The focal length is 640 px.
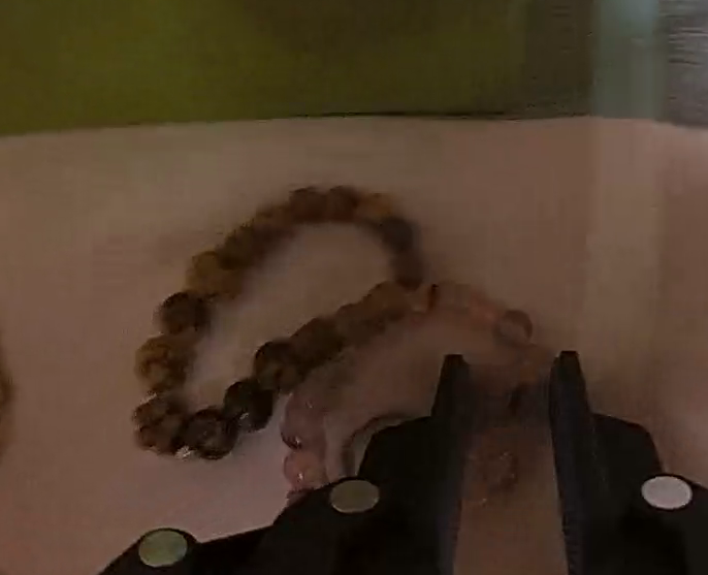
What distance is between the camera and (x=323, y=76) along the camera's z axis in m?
0.13

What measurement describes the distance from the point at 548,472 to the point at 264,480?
0.194 ft

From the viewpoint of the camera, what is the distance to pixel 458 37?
11.2cm

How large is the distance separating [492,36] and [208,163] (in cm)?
7.7

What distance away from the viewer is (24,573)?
0.14 metres

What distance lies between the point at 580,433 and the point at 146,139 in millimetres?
129

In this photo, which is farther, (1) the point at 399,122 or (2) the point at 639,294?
(1) the point at 399,122

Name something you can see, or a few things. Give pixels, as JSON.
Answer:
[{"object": "pale pink bead bracelet", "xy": [480, 311]}, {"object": "brown bead bracelet", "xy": [274, 326]}]

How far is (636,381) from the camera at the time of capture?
11.7 centimetres

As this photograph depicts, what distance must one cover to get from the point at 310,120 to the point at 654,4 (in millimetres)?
91

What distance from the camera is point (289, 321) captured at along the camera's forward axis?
139 mm

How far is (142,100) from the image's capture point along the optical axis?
14.8 cm

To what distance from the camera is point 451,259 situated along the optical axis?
13.3cm

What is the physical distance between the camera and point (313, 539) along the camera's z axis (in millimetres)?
71

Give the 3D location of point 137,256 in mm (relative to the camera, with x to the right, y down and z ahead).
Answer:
(-54, -6, 152)

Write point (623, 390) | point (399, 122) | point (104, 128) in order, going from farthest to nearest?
point (104, 128) → point (399, 122) → point (623, 390)

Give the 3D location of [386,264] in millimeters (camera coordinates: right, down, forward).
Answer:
(7, -5, 136)

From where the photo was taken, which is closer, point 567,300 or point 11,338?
point 567,300
